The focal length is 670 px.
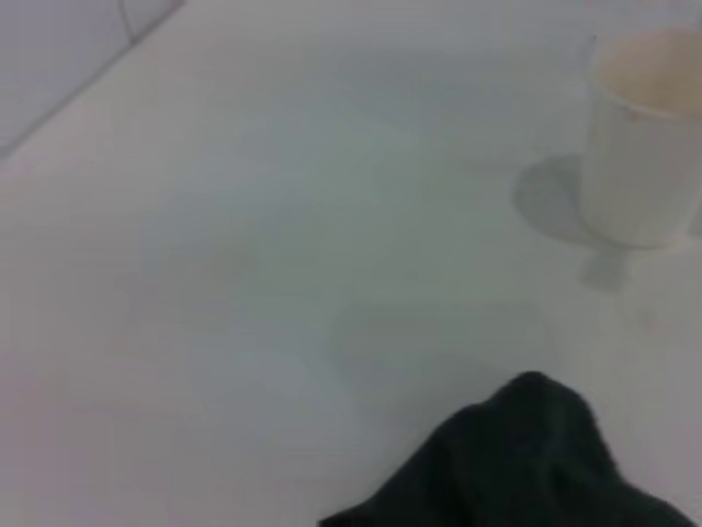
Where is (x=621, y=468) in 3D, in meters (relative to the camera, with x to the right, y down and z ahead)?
(0.103, 0.075, 0.251)

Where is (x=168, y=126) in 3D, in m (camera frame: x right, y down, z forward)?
(-0.114, -0.091, 0.438)

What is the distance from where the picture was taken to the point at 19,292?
1.117 feet

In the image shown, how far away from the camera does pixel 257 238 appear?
1.169ft

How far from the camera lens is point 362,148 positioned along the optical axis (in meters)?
0.407

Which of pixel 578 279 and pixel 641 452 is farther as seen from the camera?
pixel 578 279

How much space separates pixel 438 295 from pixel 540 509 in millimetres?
123

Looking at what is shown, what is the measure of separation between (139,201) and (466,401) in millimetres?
221

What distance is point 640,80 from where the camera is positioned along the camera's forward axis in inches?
12.47

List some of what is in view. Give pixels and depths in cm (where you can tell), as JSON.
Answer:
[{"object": "white cup", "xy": [643, 136], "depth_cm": 27.7}, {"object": "rag", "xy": [525, 461]}]

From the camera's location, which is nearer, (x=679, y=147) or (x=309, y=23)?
(x=679, y=147)

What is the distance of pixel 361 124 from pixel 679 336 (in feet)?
0.735

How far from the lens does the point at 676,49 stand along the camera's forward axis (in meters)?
0.307

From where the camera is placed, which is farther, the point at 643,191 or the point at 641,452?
the point at 643,191

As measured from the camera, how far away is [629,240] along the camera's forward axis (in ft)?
1.087

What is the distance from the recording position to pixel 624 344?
29.2cm

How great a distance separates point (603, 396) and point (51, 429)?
22.9cm

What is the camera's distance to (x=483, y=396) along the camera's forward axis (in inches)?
10.95
